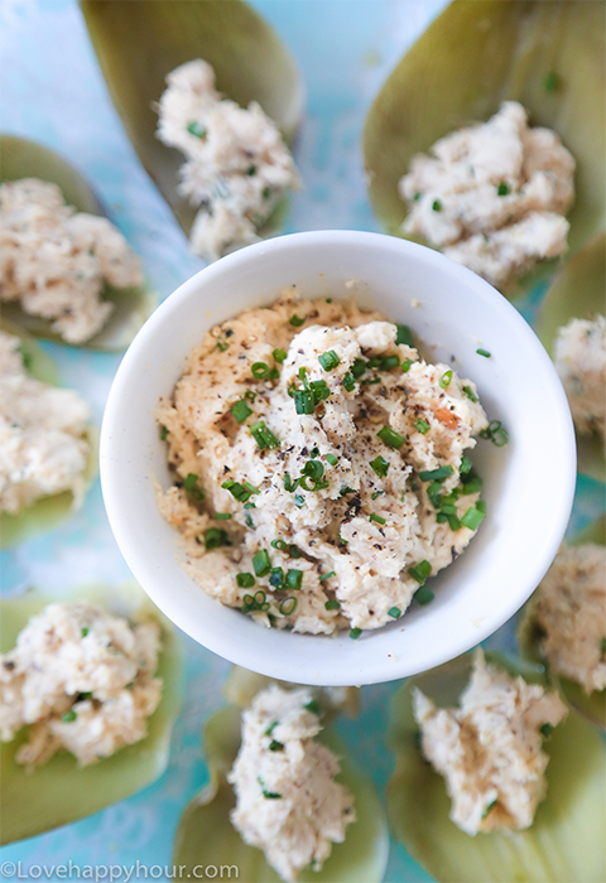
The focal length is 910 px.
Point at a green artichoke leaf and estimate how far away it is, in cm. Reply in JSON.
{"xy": [219, 802], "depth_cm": 22.4}
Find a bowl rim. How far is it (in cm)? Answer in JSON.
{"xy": [244, 650], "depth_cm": 17.2}
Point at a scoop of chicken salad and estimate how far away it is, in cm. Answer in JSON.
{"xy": [318, 466], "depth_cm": 16.5}
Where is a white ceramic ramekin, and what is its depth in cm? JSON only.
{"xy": [446, 337], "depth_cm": 18.9}
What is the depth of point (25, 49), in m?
0.235
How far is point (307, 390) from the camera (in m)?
0.167
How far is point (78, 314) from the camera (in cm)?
22.7
